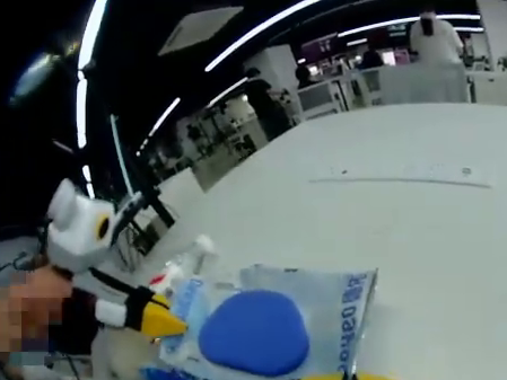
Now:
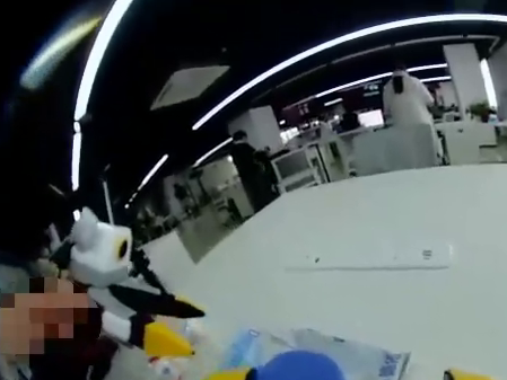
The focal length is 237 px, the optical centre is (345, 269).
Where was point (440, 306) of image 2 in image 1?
[484, 221]
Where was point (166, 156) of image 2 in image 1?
[178, 99]
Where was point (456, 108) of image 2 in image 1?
[487, 60]
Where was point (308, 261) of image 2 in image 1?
[333, 174]
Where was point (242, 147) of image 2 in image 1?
[257, 84]
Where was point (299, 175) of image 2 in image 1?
[321, 108]
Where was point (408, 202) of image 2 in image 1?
[440, 128]
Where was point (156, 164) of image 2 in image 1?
[167, 108]
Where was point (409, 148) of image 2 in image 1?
[438, 85]
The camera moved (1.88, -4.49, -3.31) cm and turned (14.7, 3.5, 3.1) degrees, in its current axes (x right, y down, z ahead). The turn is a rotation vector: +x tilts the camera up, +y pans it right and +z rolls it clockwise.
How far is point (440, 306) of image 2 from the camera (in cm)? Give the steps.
In image 1: (484, 221)
Lens distortion: too large to triangulate
Depth ≈ 26.6 cm
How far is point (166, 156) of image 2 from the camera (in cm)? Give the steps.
In image 1: (178, 99)
Lens distortion: too large to triangulate
Depth ≈ 388.6 cm
